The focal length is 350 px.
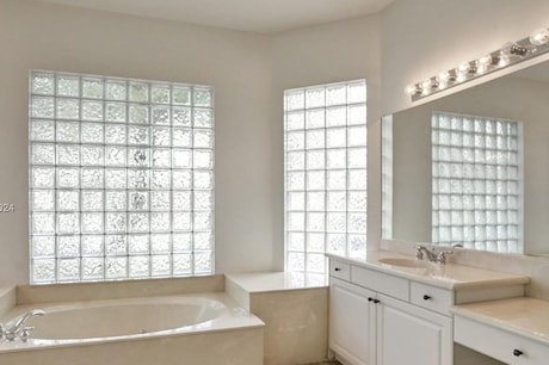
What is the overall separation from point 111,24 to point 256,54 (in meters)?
1.26

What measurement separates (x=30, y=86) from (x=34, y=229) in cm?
112

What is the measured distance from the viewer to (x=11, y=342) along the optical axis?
1.79 m

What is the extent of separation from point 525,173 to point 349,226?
141cm

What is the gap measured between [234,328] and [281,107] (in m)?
2.02

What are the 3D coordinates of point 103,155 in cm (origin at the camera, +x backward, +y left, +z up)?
(-280, 143, 22)

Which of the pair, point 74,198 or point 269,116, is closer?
point 74,198

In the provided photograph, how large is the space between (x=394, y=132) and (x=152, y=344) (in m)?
2.35

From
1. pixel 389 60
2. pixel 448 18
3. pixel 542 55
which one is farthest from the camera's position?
pixel 389 60

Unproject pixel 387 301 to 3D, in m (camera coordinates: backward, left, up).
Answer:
(-2.11, -0.67, -0.72)

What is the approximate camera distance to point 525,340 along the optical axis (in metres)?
1.39

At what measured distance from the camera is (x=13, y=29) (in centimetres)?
261

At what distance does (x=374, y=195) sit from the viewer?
3.03 meters

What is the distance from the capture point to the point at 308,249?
3.22 metres

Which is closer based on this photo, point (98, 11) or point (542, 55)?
point (542, 55)

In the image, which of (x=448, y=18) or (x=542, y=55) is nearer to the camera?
(x=542, y=55)

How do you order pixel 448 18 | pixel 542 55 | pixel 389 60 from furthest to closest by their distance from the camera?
pixel 389 60 → pixel 448 18 → pixel 542 55

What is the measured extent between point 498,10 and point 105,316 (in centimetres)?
328

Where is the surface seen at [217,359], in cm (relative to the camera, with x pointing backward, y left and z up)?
(-213, 37, -114)

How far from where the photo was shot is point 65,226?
8.73 feet

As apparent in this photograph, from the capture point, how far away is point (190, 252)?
3034mm

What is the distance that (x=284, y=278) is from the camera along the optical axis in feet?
9.64

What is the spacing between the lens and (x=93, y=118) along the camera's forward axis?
280 cm
